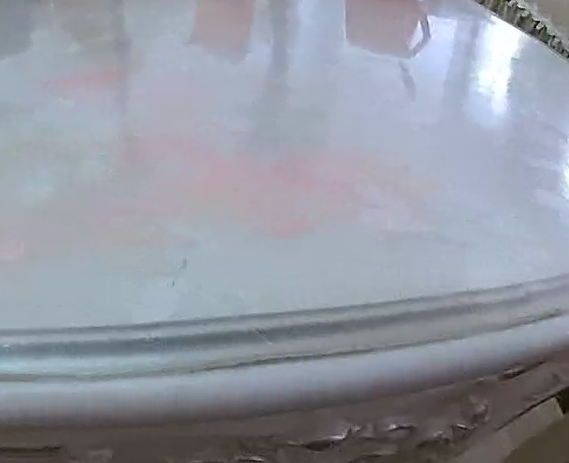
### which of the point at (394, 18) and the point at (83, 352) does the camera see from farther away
Of the point at (394, 18) and the point at (83, 352), the one with the larger depth is the point at (394, 18).

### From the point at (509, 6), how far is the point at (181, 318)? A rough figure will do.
Straight-line distance, the point at (509, 6) to the point at (181, 318): 116 cm.

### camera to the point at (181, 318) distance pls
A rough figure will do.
From where the picture was taken, the point at (181, 318) is about 14 cm away.

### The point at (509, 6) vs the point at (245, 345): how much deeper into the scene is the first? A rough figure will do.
Depth-wise, the point at (509, 6) exceeds the point at (245, 345) by 89 cm.

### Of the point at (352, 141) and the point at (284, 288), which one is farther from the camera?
Between the point at (284, 288) and the point at (352, 141), the object deeper in the scene is the point at (352, 141).

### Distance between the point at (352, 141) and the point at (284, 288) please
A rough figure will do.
The Euclidean distance from the point at (352, 141) to the point at (284, 288) measures 10 cm.

